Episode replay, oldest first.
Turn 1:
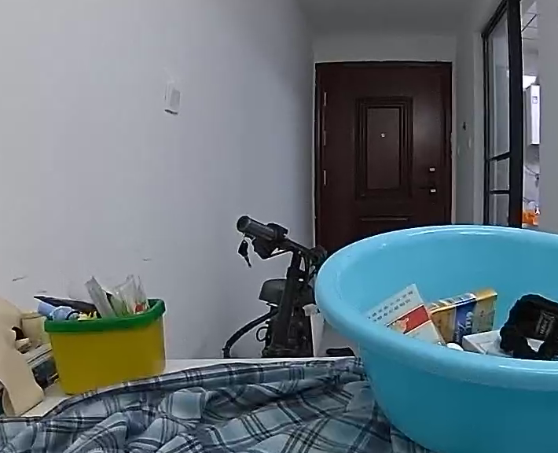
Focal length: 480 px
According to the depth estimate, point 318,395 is 46 cm from the camera.
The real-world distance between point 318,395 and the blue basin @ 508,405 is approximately 24 cm.
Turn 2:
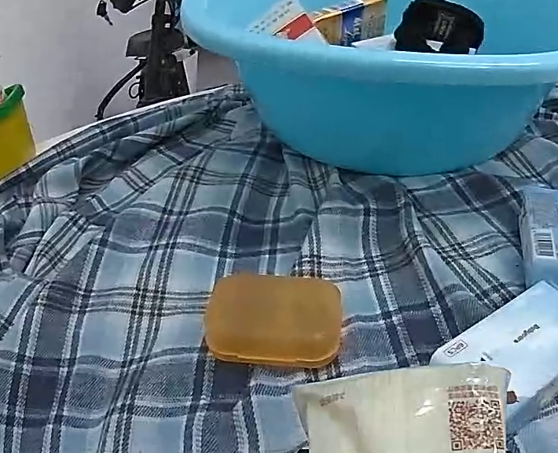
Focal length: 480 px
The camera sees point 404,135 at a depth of 28 cm.
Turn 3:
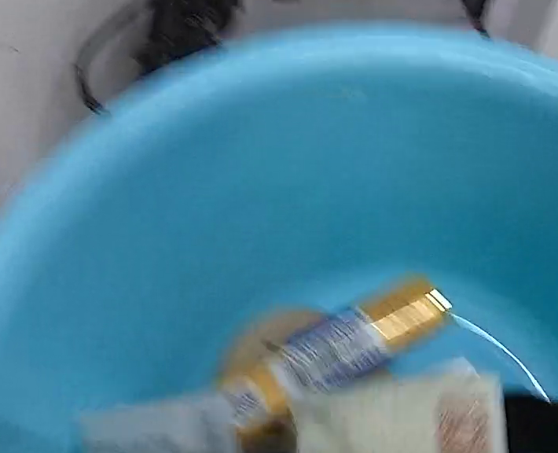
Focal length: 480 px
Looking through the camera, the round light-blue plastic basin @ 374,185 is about 18 cm away.
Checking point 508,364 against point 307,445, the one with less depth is point 307,445.
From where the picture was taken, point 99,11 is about 130 cm away.
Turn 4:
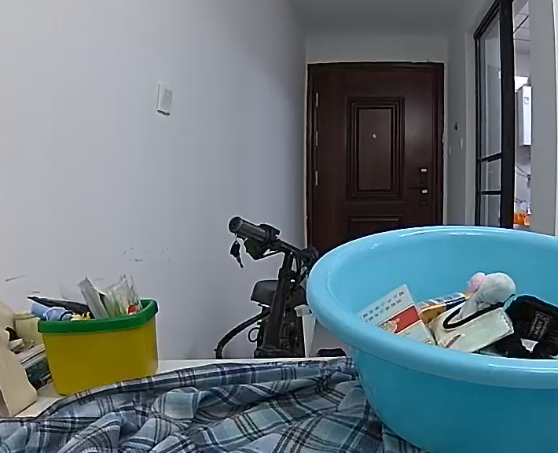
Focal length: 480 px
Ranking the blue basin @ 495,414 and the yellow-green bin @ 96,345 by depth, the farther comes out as the yellow-green bin.
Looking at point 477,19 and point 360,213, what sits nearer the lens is point 477,19.
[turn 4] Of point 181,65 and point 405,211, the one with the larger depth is point 405,211.
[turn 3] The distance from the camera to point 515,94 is 15 cm.
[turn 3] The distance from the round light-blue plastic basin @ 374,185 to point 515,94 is 6 cm.
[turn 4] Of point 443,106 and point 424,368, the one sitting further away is point 443,106.
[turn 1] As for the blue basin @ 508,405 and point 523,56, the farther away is point 523,56.
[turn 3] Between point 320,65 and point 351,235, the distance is 8 cm.
